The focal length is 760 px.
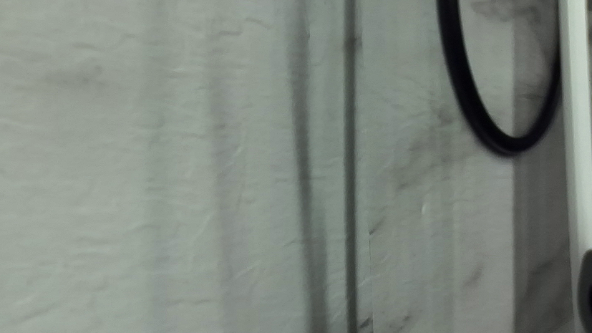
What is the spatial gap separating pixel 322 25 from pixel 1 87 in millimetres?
119

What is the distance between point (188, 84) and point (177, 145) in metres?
0.02

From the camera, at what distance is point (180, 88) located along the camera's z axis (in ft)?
0.77

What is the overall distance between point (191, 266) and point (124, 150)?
0.135ft

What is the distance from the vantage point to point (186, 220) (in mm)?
234

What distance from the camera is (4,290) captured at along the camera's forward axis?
0.639 ft

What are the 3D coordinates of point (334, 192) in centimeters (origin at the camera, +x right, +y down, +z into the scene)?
(1.4, 1.0, 28.0)

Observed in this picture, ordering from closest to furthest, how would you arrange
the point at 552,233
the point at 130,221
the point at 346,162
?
1. the point at 130,221
2. the point at 346,162
3. the point at 552,233

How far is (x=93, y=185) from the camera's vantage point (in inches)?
8.41

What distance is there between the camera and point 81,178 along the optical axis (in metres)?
0.21

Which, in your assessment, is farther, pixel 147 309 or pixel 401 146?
pixel 401 146

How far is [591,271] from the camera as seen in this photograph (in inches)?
5.43

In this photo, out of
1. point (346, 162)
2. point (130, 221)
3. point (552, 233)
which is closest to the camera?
point (130, 221)

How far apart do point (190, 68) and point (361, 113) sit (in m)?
0.08

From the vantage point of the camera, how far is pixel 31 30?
0.671 ft

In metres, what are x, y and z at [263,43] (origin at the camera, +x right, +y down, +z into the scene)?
(-0.010, -0.040, 0.260)

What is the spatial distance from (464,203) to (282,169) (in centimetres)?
11.1

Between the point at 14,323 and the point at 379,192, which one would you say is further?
the point at 379,192

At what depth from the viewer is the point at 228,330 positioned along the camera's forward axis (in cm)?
24.3

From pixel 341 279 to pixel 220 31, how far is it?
9.9 centimetres

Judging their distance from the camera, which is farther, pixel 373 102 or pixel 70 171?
pixel 373 102

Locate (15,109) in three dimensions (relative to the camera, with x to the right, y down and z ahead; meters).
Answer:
(-0.070, -0.014, 0.200)

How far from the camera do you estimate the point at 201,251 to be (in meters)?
0.24
